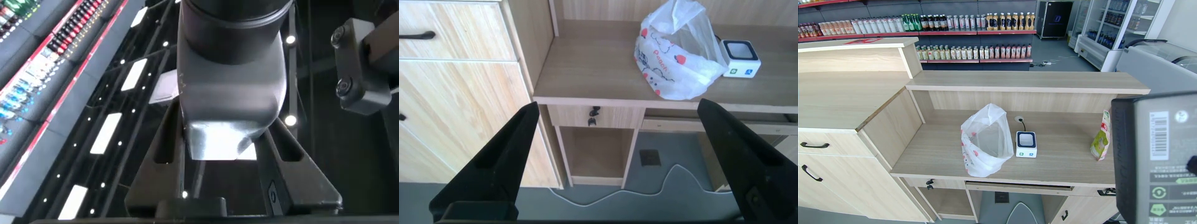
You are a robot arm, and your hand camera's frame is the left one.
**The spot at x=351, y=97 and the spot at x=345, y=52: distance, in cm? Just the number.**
5.2

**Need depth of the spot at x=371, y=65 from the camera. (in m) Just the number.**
0.176

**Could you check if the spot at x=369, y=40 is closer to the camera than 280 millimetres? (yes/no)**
Yes

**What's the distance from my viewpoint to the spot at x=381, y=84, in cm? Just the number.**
17.3

